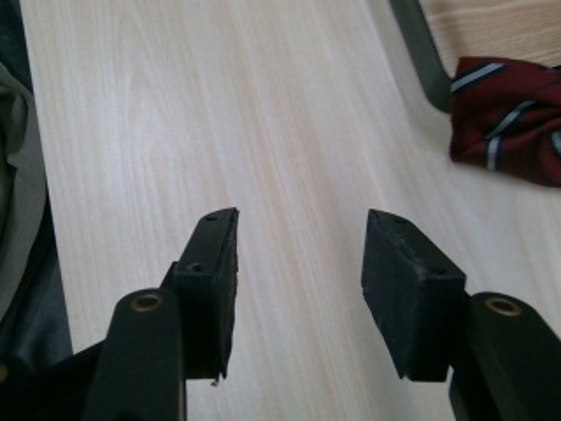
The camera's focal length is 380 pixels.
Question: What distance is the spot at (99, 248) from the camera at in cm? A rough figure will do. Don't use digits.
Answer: twenty-two centimetres

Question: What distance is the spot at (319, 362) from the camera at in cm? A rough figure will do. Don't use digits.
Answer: twenty centimetres

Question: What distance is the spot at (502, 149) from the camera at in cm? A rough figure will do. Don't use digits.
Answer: twenty centimetres

